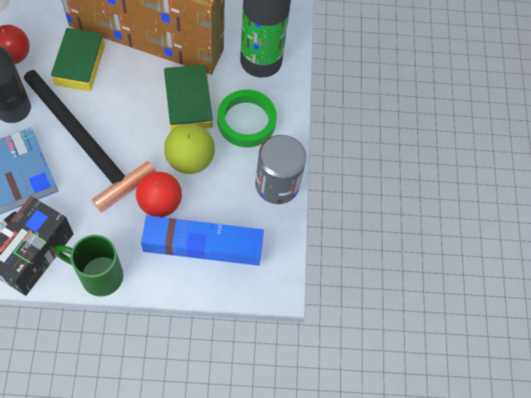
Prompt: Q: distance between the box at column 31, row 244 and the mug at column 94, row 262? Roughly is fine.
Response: 0.1 m

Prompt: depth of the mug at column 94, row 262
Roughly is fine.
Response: 1.2 m

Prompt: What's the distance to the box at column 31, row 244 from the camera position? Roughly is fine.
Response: 1.1 m

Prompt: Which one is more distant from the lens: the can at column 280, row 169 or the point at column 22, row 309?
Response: the point at column 22, row 309

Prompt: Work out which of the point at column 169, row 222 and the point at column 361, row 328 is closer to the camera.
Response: the point at column 169, row 222

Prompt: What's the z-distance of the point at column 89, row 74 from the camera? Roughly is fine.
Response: 1.3 m

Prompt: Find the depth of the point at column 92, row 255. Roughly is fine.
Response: 1.2 m

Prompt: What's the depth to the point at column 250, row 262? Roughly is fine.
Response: 1.2 m

